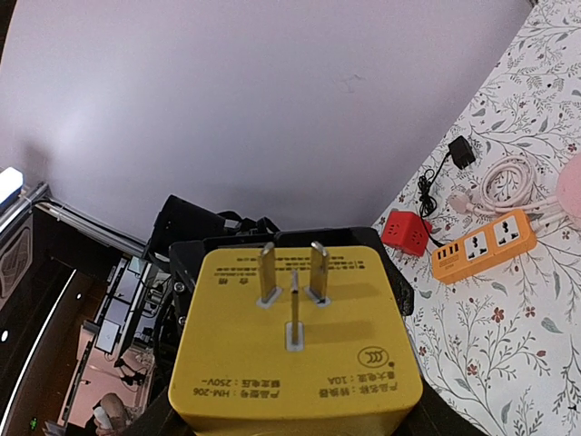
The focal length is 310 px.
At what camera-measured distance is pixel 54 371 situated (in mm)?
3018

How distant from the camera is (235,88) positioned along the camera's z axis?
543 mm

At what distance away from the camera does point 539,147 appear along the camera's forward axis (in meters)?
0.346

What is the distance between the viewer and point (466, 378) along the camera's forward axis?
0.316 meters

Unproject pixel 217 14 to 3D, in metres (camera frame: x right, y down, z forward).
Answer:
(-0.132, -0.360, 0.461)

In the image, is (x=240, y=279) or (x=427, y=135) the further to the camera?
(x=427, y=135)

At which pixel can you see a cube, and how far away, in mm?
(295,335), 74 mm

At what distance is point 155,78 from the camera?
51.3 cm

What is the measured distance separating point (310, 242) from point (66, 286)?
5.218 metres

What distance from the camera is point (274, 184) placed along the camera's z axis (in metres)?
0.658

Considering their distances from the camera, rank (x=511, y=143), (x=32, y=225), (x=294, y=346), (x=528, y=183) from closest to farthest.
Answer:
(x=294, y=346), (x=528, y=183), (x=511, y=143), (x=32, y=225)

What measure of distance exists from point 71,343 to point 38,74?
14.919 feet

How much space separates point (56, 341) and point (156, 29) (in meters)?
4.753

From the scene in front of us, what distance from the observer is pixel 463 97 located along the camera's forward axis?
56.7cm

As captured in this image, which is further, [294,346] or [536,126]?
[536,126]

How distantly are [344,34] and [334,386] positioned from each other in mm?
579

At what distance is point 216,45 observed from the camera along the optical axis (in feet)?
1.623

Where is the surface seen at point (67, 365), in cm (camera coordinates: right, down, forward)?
(-313.0, 208.6, 319.4)

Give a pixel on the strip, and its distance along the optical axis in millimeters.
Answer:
[481,243], 360 millimeters
